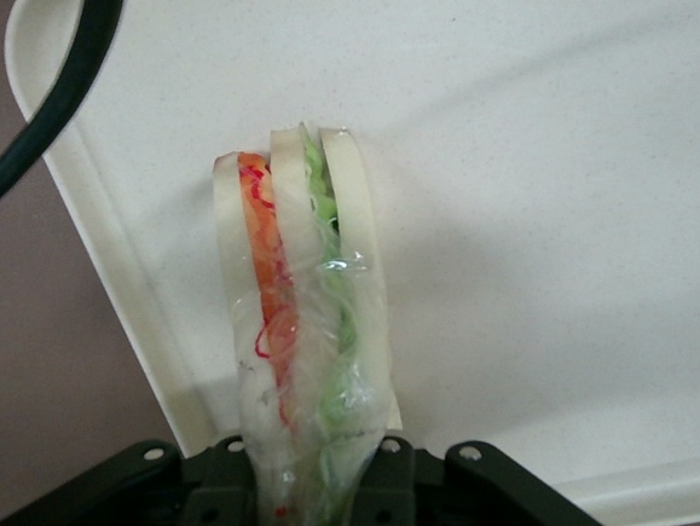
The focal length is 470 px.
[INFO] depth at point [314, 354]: 13 cm.
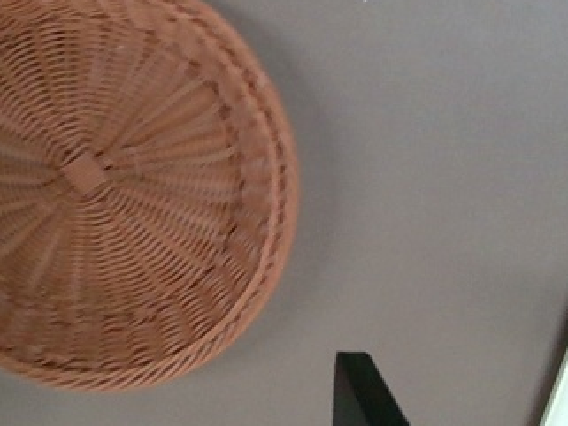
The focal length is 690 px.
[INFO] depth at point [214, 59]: 42 cm.
